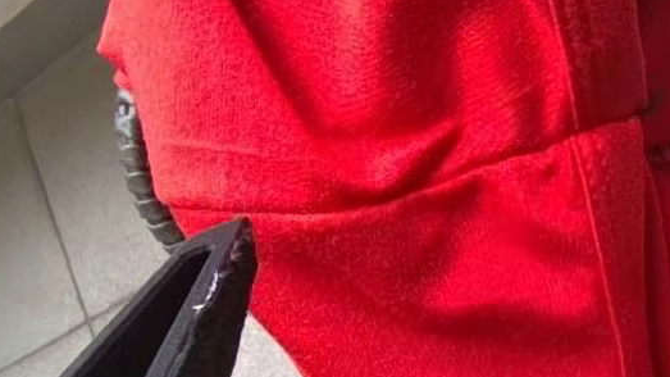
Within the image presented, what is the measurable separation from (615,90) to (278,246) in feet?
0.238

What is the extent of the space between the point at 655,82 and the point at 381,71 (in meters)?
0.057

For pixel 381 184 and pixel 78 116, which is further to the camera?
pixel 78 116

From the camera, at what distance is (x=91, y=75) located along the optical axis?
2.692 ft

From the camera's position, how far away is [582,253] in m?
0.153

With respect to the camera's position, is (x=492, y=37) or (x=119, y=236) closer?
(x=492, y=37)

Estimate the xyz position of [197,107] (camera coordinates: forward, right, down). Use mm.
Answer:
(176, -27, -16)

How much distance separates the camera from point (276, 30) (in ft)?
0.579

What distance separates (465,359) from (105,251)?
69.0cm

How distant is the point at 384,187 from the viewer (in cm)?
16.2

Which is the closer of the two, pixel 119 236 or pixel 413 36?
pixel 413 36

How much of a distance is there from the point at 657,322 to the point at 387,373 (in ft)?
0.188

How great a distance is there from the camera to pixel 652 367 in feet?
0.528

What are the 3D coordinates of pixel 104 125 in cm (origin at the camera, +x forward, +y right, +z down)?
(81.4, -20.8, -5.6)

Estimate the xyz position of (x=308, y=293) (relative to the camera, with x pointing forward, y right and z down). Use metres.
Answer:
(0.173, -0.005, 0.022)

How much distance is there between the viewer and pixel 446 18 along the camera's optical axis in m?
0.158

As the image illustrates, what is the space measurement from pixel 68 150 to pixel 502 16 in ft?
2.420

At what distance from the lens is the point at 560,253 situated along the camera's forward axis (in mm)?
154

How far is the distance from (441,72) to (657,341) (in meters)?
0.070

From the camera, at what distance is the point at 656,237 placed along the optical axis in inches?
6.31

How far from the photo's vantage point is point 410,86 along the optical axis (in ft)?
0.532
